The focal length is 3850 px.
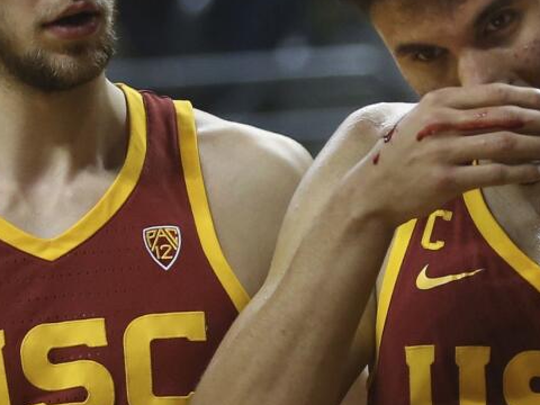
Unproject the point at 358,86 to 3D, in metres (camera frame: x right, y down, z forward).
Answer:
(0.38, -0.50, 16.51)

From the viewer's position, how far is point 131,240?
7.18m

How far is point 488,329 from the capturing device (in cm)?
679

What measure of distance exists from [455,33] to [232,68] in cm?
1091

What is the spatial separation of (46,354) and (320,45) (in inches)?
495

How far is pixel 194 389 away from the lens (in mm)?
7045

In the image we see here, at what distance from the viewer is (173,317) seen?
7.09 m

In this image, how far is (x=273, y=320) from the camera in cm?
661

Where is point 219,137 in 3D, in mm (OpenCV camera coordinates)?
(-98, -127, 7548)

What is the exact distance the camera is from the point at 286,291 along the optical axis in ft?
21.7

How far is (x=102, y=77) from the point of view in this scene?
7573 millimetres

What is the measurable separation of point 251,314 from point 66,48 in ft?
2.21

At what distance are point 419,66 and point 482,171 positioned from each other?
44 centimetres

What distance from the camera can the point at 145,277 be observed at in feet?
23.4

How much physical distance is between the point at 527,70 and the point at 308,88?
1020 cm

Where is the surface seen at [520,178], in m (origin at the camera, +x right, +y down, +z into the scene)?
(0.41, -0.04, 6.26)

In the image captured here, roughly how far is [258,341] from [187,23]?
12.0 metres

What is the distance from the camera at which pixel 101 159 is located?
24.3 feet
